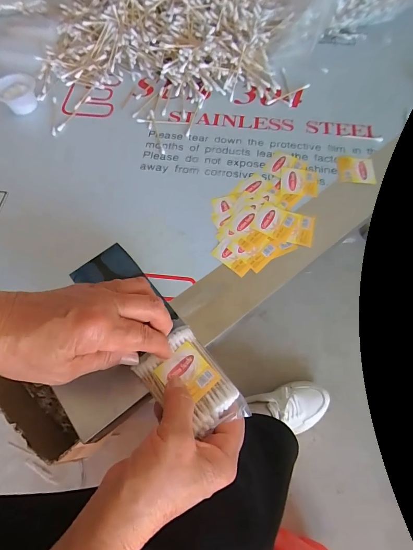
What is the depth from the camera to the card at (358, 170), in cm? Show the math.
Edge pixels: (336, 169), (374, 171)
Real size across the line of sight ≈ 4.6 cm
Size in the image = √((374 − 336)² + (171 − 169)²) = 38 px
Focal length ≈ 310 px
Depth = focal length × real size ÷ size in the image = 310 × 4.6 ÷ 38 = 37.5 cm
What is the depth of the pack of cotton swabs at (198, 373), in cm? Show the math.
Edge pixels: (175, 328), (246, 417)
Real size across the line of sight ≈ 9.6 cm
Size in the image = √((246 − 175)² + (417 − 328)²) = 114 px
Depth = focal length × real size ÷ size in the image = 310 × 9.6 ÷ 114 = 26.1 cm
